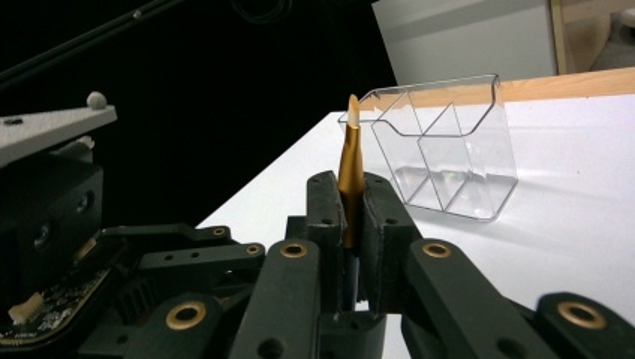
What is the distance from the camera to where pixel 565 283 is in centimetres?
20.0

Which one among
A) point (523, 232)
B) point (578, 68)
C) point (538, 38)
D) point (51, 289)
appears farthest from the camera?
point (578, 68)

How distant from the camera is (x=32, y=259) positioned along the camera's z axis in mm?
102

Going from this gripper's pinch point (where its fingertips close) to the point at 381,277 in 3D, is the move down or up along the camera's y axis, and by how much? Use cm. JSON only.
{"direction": "down", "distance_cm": 1.8}

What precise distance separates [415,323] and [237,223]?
16.05 inches

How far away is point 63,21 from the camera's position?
0.910m

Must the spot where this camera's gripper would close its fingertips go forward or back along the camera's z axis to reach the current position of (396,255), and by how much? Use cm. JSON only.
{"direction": "back", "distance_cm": 3.3}

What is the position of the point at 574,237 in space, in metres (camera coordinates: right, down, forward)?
(0.175, 0.040, 0.220)

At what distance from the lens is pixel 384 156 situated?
0.297 m

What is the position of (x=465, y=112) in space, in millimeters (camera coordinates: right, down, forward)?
(121, -54, 266)

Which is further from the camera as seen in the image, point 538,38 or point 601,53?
point 601,53

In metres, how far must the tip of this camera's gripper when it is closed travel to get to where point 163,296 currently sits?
0.081

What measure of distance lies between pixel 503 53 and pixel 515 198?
1276 millimetres

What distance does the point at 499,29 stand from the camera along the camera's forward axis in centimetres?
123.8

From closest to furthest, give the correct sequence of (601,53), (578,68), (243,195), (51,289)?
1. (51,289)
2. (243,195)
3. (578,68)
4. (601,53)

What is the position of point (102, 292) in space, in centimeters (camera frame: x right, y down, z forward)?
(-7.3, 3.9, 11.1)

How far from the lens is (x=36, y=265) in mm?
104

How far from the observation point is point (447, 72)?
1438 mm

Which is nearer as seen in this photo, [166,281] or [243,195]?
[166,281]

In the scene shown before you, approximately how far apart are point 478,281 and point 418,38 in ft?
5.019

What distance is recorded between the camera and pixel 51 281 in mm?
111

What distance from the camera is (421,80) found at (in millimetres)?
1511

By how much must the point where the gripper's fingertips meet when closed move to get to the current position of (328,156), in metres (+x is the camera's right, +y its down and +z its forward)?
(0.009, -0.041, 0.380)

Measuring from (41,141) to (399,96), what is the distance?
10.72 inches

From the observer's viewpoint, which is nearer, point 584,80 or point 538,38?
point 584,80

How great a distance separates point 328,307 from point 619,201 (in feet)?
0.833

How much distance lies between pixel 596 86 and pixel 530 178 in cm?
19.3
